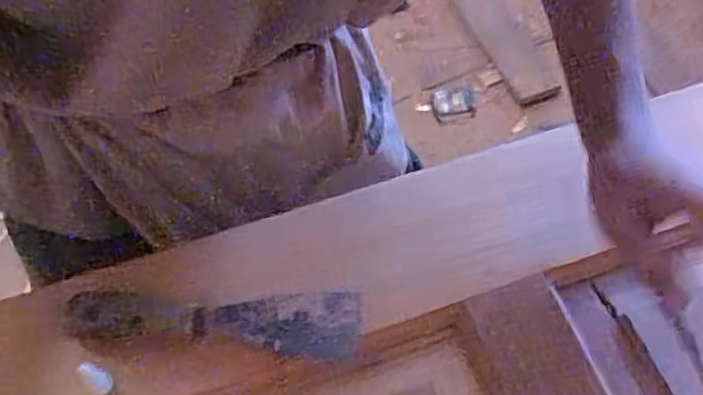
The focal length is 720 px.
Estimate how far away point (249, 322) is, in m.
0.432
